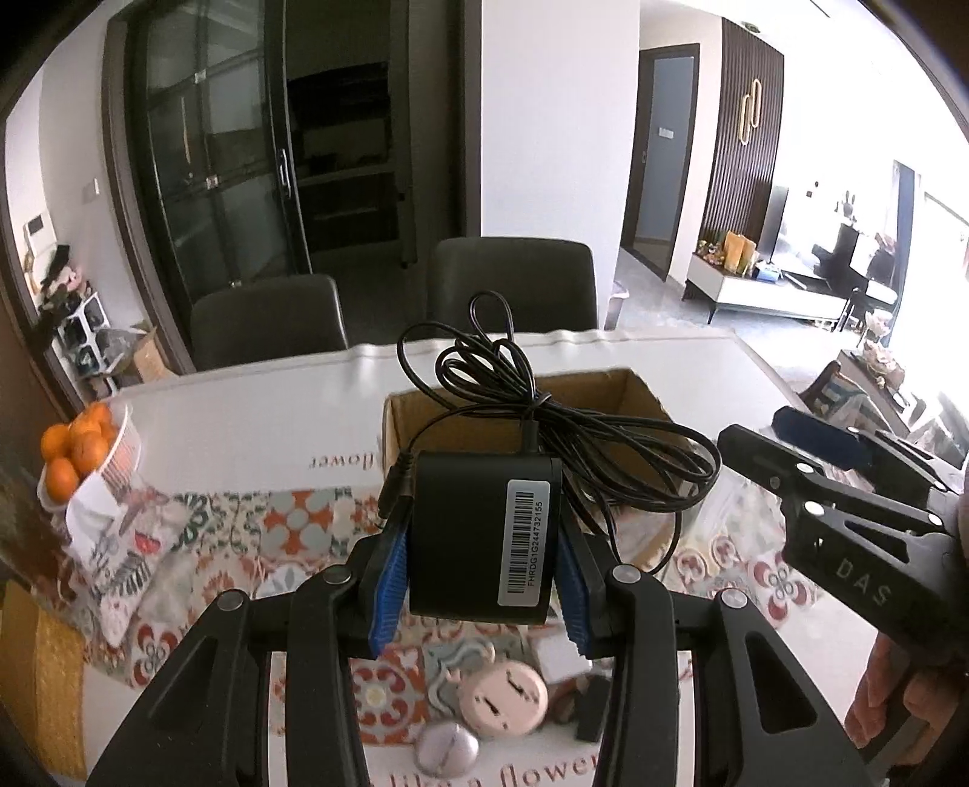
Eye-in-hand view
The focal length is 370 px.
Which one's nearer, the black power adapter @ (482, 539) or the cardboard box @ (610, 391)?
The black power adapter.
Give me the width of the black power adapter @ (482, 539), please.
4.1 cm.
